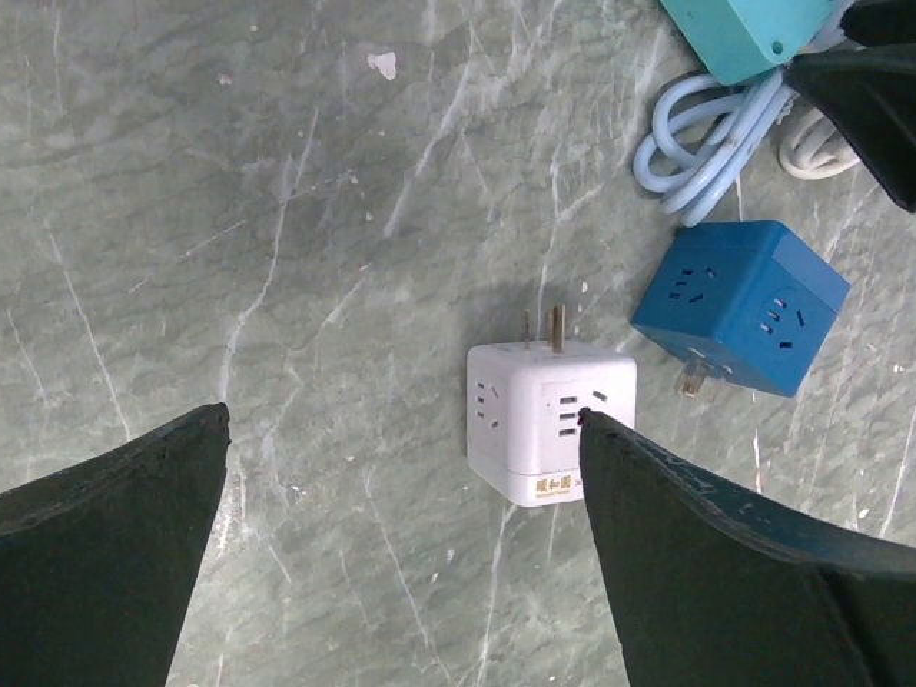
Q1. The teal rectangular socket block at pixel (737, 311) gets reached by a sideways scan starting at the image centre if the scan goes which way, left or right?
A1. right

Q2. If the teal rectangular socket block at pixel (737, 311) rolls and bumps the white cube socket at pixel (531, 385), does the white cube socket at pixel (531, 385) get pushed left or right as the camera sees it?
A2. left

